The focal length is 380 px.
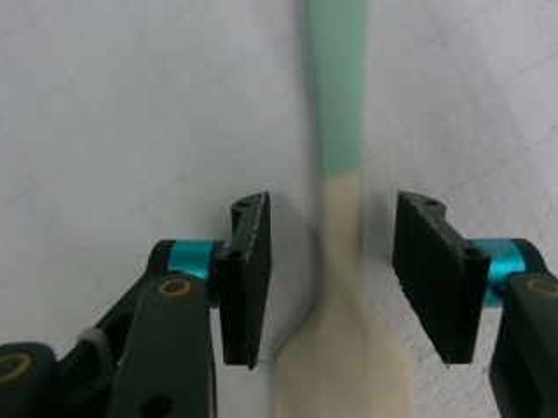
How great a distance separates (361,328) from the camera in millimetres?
110

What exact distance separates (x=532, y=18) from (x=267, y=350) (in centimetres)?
12.0

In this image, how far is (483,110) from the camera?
102 millimetres

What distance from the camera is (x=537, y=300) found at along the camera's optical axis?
6.1 centimetres

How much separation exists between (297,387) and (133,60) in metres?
0.105

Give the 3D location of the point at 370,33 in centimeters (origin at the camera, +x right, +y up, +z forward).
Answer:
(2.5, 4.8, 10.2)

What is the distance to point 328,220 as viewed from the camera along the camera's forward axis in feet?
0.352

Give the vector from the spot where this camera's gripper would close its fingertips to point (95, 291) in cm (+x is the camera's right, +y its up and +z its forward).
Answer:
(-6.8, -1.8, 0.2)

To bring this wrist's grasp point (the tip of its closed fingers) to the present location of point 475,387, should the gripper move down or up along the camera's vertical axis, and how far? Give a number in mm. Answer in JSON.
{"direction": "down", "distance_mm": 48}

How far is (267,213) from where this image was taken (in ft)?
0.331

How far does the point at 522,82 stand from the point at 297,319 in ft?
0.302

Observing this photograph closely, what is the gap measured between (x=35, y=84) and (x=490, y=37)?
126 mm

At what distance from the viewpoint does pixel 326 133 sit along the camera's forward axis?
0.345ft

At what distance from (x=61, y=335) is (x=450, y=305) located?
11.0cm

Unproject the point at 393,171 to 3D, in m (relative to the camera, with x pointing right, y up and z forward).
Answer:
(0.032, 0.011, 0.106)

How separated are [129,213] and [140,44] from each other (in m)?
0.047

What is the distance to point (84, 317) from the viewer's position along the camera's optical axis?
11.5 cm

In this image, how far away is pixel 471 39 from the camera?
0.100m

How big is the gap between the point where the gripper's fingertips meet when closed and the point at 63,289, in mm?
80

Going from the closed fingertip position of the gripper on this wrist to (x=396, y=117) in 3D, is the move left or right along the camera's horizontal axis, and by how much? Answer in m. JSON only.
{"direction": "right", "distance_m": 0.019}

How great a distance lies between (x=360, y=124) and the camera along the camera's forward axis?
10.4 centimetres

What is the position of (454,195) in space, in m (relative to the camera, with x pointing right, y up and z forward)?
(0.050, 0.004, 0.105)
